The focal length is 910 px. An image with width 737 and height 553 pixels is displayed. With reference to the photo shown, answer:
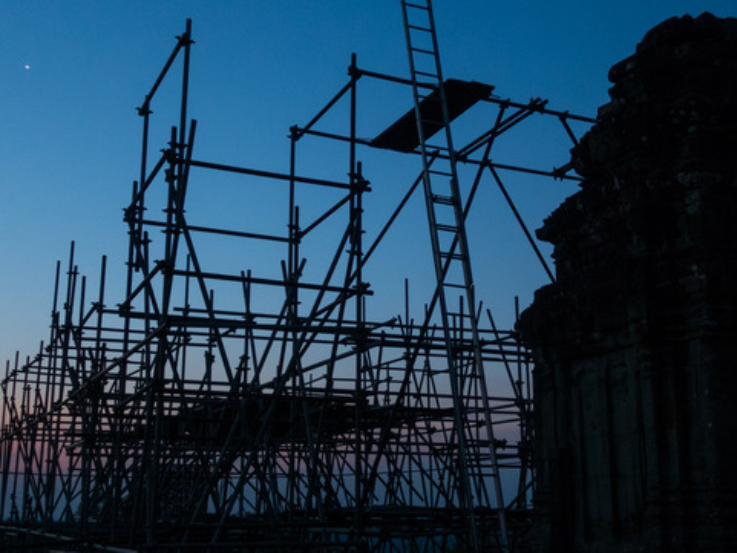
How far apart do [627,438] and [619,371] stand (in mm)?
646

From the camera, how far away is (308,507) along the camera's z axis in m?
14.3

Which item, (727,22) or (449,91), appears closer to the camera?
(727,22)

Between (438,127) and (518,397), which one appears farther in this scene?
(518,397)

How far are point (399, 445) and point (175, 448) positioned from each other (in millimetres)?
4894

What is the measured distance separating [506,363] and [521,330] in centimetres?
828

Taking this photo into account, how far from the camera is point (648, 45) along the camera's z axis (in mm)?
9505

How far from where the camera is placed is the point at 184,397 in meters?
14.8

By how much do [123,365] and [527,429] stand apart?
32.5 ft

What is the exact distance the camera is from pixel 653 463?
8117mm

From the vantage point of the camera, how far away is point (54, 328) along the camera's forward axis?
2130 cm

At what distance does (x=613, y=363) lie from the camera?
8.83m

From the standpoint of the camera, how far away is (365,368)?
17.0m

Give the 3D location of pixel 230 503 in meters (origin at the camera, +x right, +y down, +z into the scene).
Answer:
(-1.95, 3.21, 12.81)

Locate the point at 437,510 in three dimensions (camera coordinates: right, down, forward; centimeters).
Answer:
(126, 429, 1666)

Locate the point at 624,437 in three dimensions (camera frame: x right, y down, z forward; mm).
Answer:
(2404, 1513, 8597)

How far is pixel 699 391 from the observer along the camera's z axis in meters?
8.02

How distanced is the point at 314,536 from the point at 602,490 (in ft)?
35.1

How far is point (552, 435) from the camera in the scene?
31.0 ft

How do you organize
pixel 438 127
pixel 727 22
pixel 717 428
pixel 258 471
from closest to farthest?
pixel 717 428 → pixel 727 22 → pixel 438 127 → pixel 258 471

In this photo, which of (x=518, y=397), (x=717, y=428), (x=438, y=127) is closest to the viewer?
(x=717, y=428)

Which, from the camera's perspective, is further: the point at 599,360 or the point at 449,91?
the point at 449,91

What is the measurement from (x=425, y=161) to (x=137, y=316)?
421 centimetres
